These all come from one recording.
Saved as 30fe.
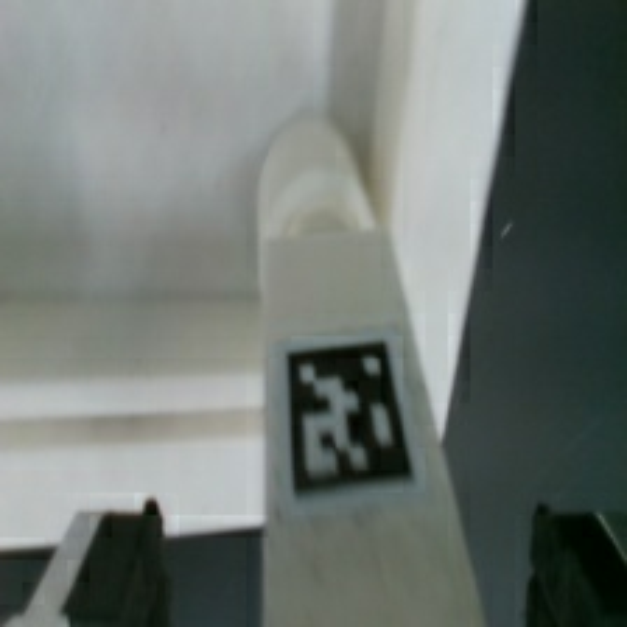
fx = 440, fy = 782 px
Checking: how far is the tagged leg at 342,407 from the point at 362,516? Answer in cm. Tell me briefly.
Looks like 1.4 centimetres.
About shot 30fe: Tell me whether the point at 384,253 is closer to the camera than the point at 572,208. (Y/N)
Y
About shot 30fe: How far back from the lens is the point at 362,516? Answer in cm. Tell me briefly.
About 7.1 centimetres.
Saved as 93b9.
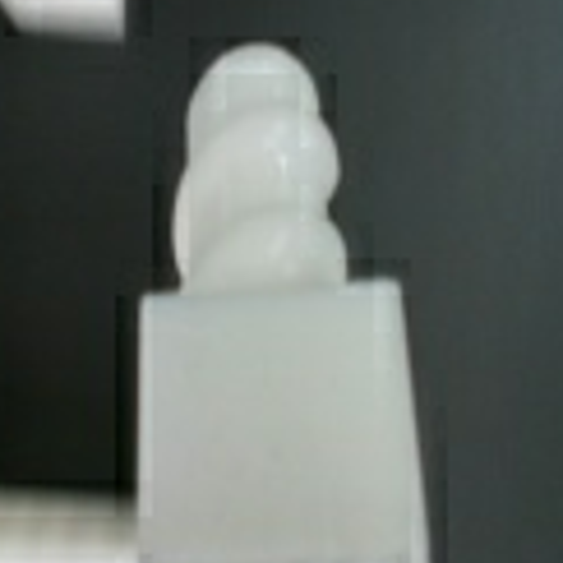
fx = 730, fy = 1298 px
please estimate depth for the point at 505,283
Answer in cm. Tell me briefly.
Somewhere near 22.3 centimetres.
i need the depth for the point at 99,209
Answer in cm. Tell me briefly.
It's roughly 20.3 centimetres from the lens.
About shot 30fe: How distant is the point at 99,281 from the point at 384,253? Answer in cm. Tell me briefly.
Looks like 9.1 centimetres.
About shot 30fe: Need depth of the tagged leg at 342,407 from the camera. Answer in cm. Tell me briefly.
Approximately 8.1 centimetres.
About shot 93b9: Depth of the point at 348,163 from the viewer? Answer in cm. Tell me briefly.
Roughly 21.5 centimetres.
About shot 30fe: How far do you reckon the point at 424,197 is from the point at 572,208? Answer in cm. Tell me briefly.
About 7.8 centimetres, straight-line.
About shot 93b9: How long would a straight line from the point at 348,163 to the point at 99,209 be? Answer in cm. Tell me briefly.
Approximately 7.2 centimetres.
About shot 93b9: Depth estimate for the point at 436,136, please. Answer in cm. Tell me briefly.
Its depth is about 21.9 centimetres.
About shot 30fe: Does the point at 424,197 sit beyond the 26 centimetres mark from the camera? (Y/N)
N
